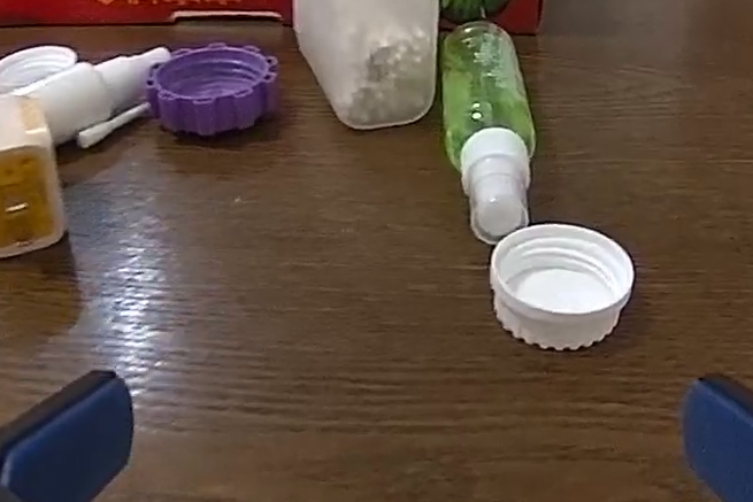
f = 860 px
Does the white cap at (563, 286) have a width larger than 0.03 m?
Yep
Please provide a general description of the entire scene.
Several small containers and caps are spread across a brown tabletop, including a bottle of green liquid, a purple lid, a white cap and a translucent container holding small pale items. A red object stands along the back, and a container with orange-yellow contents is partly visible at the left. Two dark blue gripper fingers appear at the lower corners.
Range to the purple cap at (213, 91)? Answer in a sentence.
The purple cap at (213, 91) is at a depth of 0.334 m.
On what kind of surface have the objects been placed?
The objects rest on a dark brown, wood-grained surface.
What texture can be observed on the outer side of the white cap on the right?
The outer side of the white cap has vertical ridges that form a scalloped edge.
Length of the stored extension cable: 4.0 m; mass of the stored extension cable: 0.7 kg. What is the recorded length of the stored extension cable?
4.0 m
